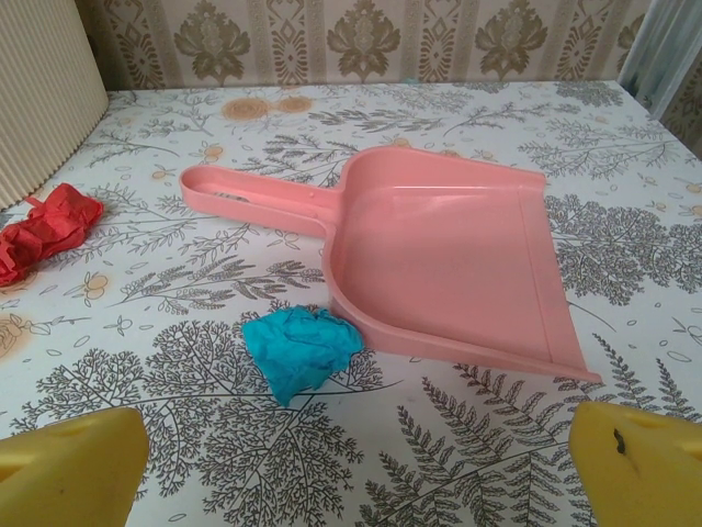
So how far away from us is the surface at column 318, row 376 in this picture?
18.3 centimeters
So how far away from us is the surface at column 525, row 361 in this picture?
18.8 centimeters
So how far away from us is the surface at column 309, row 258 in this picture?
24.1 centimeters
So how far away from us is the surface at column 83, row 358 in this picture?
19.7 centimeters
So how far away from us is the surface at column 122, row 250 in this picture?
24.5 centimeters
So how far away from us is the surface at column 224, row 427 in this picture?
17.6 centimeters
